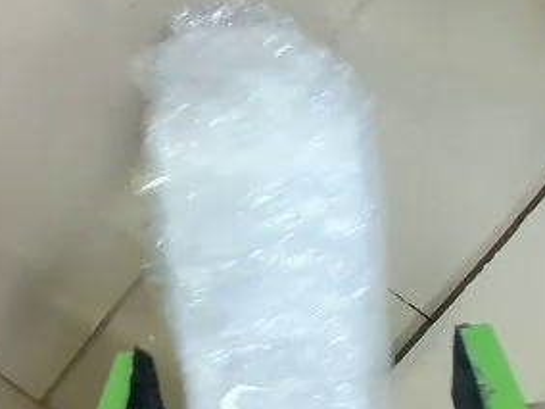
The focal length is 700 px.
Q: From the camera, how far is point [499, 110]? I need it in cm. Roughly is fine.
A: 23 cm.
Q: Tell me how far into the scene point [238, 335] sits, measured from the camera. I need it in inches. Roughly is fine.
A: 7 in.
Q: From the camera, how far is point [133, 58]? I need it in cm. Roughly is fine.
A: 22 cm.
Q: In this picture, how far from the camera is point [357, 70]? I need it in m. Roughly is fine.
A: 0.22 m.
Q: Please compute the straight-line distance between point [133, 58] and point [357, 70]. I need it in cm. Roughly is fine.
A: 7 cm.
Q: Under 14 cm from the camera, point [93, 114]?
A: No.
